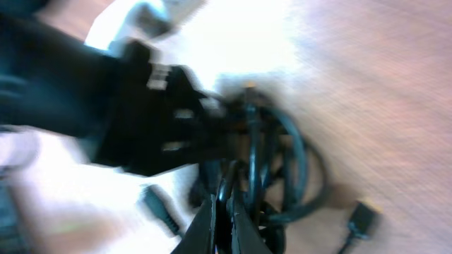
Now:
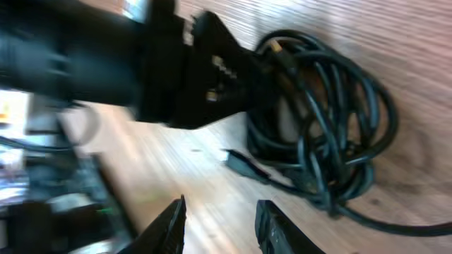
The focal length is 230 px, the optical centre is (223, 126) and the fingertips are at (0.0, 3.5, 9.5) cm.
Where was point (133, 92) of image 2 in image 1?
[92, 127]
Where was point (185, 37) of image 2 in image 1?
[152, 83]
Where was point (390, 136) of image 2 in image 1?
[315, 203]
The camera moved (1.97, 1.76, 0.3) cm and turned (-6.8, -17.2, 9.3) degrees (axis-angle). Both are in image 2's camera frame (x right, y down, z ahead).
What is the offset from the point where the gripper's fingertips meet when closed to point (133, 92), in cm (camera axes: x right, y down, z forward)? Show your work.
Same point in image 1: (92, 127)
Lens distortion: small
Corrected for the turn = (92, 127) rotated by (6.8, 17.2, -9.3) degrees = (171, 115)
Shift in x = 171 - 133 = 38 px
Pixels from centre = 171 - 223 = -52 px
Depth = (focal length * move right - pixels from centre * move ahead) / shift = (230 * 1.97 - (-52) * 0.3) / 38 = (453.1 - (-15.6)) / 38 = 468.7 / 38 = 12.3 cm
Right of the camera = (x - centre x) * depth / focal length = (133 - 223) * 12.3 / 230 = -4.8 cm
Down from the camera = (y - centre y) * depth / focal length = (92 - 126) * 12.3 / 230 = -1.8 cm
From the fingertips = (right, down, depth) - fingertips = (-4.8, -1.8, 12.3) - (0.0, 3.5, 9.5) = (-4.8, -5.3, 2.8) cm
If I closed now, would that point be between the fingertips? no
